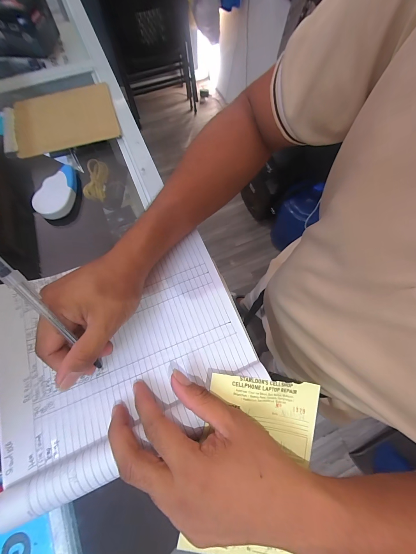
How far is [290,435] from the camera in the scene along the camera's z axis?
22.9 cm

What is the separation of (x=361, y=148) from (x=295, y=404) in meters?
0.229

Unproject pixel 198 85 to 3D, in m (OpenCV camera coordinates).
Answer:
(-0.077, -1.618, 2.038)

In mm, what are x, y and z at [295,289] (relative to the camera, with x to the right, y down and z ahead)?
(106, 15, 293)

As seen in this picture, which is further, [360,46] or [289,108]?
[289,108]

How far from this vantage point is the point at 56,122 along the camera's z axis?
392mm

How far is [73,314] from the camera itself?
0.210m

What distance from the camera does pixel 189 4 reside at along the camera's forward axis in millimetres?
1308

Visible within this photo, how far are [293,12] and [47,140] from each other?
114.8 cm

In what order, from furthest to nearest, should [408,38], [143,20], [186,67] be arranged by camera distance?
1. [186,67]
2. [143,20]
3. [408,38]

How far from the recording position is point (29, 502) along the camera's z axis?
0.192 meters

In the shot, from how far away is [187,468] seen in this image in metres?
0.175

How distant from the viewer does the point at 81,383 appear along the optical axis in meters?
0.241

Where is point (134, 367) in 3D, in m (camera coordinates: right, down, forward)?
(-0.075, 0.093, 0.249)

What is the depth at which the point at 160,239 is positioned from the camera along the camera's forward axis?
10.49 inches

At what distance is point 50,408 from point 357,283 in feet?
0.989

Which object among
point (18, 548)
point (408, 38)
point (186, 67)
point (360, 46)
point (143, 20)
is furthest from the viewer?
point (186, 67)

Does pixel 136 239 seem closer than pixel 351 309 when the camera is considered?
No

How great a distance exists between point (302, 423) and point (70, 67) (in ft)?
2.208

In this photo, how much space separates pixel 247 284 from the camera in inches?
55.47

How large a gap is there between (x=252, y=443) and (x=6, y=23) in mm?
712

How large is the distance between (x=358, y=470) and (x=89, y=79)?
1590 mm

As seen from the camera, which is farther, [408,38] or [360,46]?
[360,46]
